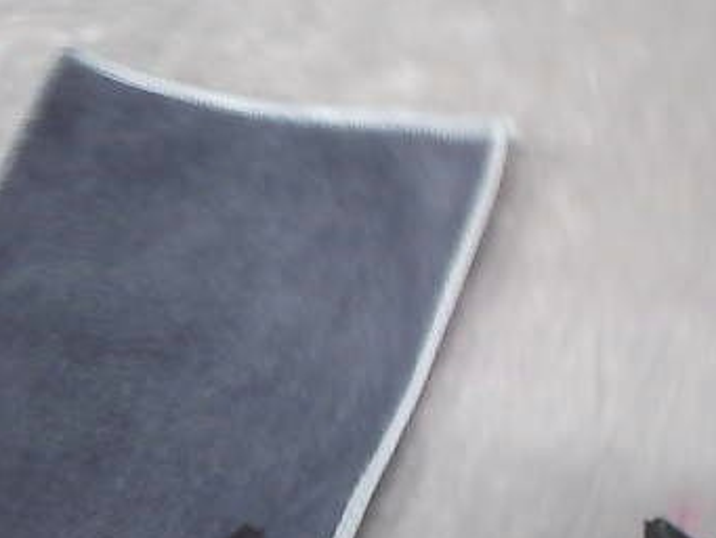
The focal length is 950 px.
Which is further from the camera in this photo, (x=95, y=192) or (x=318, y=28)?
(x=318, y=28)

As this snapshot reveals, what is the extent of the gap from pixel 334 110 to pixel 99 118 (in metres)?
0.118

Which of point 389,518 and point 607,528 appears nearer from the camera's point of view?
point 607,528

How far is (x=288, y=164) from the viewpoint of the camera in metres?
0.412

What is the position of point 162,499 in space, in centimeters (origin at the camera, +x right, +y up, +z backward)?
(-6.5, -7.7, -32.3)

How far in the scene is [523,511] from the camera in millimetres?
283

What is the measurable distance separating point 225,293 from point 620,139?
0.542ft

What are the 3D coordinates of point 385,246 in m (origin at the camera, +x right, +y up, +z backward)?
(0.011, 0.008, -0.367)

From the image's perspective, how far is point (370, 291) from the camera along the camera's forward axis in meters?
0.355

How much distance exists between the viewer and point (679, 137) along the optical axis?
360 mm

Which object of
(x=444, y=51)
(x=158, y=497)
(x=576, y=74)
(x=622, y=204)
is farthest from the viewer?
(x=444, y=51)

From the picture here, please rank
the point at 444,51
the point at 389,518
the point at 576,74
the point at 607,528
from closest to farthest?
the point at 607,528 < the point at 389,518 < the point at 576,74 < the point at 444,51

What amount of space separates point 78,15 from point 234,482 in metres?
0.314

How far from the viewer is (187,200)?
415 millimetres

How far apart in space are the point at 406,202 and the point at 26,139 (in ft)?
0.664

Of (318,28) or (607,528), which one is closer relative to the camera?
(607,528)

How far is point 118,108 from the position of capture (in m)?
0.469

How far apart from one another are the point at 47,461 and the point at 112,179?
0.142 meters

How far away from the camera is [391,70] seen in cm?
43.3

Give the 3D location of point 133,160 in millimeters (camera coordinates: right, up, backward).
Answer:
(-100, 48, -441)

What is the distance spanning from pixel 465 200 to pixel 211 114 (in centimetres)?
14.0

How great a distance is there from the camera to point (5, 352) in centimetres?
38.6

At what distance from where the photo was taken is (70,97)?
48.6cm
